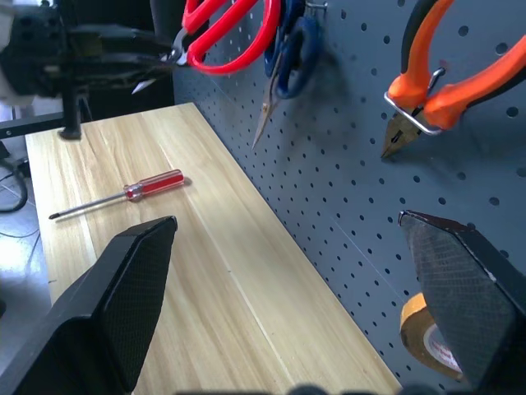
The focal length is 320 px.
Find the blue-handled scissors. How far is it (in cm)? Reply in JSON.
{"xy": [294, 49], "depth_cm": 27.6}
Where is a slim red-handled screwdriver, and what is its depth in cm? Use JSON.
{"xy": [173, 178], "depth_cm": 48.1}
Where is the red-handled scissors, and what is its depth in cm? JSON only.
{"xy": [198, 12], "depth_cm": 27.6}
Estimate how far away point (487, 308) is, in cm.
6.5
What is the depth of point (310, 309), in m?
0.379
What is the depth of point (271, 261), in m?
0.417
